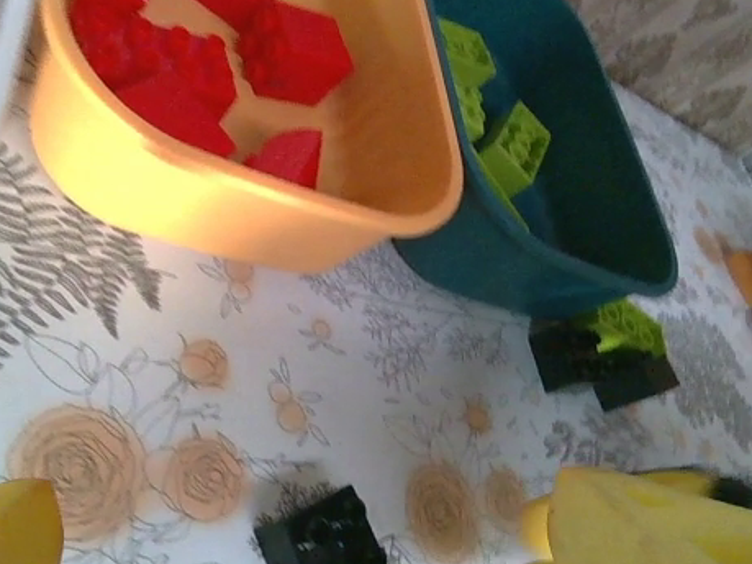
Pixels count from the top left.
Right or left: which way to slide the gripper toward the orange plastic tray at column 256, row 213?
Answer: For the orange plastic tray at column 256, row 213, it's left.
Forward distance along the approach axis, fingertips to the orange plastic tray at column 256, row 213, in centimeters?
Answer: 12.2 centimeters from the fingertips.
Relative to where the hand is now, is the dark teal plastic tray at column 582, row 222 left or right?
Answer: My answer: right.
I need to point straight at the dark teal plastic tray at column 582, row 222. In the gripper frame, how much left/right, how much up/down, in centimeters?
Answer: It's 17.1 centimeters right and 6.8 centimeters down.
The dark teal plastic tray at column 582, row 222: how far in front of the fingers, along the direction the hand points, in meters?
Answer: 0.287 meters more.
